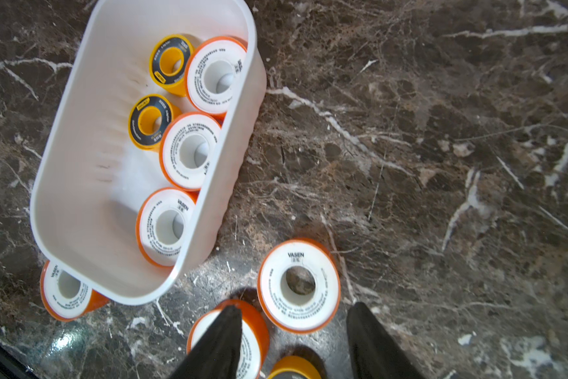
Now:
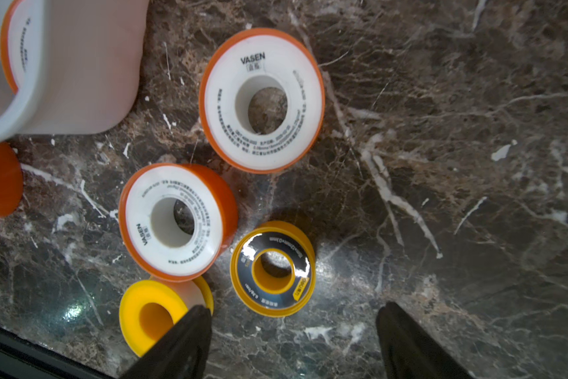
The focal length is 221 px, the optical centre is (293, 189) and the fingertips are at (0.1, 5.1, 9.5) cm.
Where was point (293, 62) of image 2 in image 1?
[321, 263]
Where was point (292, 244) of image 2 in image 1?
out of view
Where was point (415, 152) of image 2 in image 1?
[402, 326]
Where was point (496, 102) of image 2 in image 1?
[459, 302]
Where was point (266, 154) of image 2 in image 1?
[297, 318]
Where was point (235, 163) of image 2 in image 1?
[275, 321]
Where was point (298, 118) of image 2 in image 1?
[321, 299]
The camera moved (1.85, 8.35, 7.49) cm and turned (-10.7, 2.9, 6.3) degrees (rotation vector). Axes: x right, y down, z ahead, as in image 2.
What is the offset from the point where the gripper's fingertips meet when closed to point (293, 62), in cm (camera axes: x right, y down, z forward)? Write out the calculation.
In image 1: (321, 263)
Lens distortion: small, but non-square pixels can throw off triangulation
Estimated depth ≈ 11.9 cm
Right of the camera ≈ 0.0 cm
Down from the camera ≈ -6.4 cm
Offset = (right, down, depth) − fingertips = (0.0, -6.4, 11.9) − (0.1, 5.1, 9.5) = (-0.1, -11.5, 2.4) cm
Between the fingers? no
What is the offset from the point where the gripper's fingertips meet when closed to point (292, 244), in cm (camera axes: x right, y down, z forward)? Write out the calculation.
In image 1: out of view, so can't triangulate
Estimated depth ≈ 13.9 cm
Right of the camera ≈ -0.1 cm
Down from the camera ≈ 3.2 cm
Offset = (right, down, depth) − fingertips = (-0.1, 3.2, 13.9) − (0.1, 5.1, 9.5) = (-0.2, -1.9, 4.4) cm
Between the fingers? no
